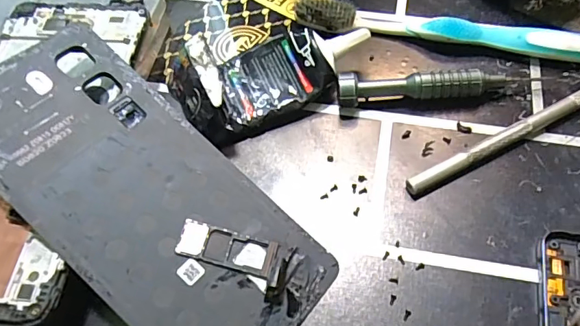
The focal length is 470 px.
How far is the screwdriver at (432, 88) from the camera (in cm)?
23.9
